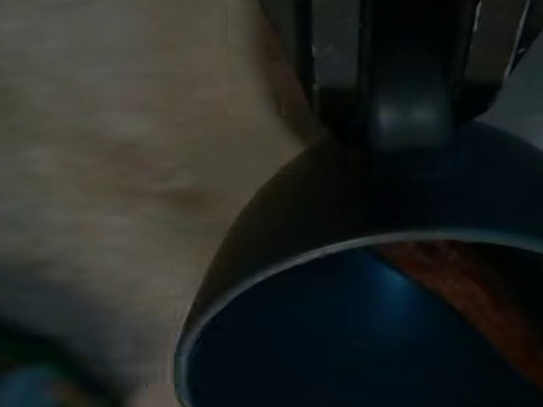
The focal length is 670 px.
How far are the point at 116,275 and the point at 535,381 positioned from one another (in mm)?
137

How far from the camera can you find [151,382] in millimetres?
282

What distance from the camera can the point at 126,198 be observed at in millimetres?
194

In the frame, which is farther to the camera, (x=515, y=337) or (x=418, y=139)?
(x=515, y=337)

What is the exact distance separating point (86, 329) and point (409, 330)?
134 millimetres

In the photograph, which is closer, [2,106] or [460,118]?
[460,118]

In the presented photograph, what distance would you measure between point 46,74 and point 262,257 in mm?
97

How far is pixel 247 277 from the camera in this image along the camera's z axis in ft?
0.295

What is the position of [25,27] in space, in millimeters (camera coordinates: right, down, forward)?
(-54, -39, 152)

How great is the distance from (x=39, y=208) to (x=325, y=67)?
0.142 meters

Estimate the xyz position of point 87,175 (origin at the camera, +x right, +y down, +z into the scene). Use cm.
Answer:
(-5.0, -0.8, 18.8)

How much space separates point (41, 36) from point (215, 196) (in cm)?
6.3

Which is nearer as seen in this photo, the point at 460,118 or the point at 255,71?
the point at 460,118

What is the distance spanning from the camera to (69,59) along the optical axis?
15.8 centimetres

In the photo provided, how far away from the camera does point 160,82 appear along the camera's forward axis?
16.1 centimetres

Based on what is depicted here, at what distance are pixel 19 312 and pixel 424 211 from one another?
0.199m

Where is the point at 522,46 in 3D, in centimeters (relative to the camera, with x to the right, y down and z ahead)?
(3.0, -1.9, 7.7)

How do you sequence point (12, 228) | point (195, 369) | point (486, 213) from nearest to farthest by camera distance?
point (486, 213)
point (195, 369)
point (12, 228)

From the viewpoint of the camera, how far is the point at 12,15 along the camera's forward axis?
0.150 m

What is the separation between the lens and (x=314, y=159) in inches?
4.05

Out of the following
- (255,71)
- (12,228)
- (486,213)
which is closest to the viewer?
(486,213)

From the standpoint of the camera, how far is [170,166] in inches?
7.24

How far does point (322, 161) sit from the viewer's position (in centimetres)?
9.9
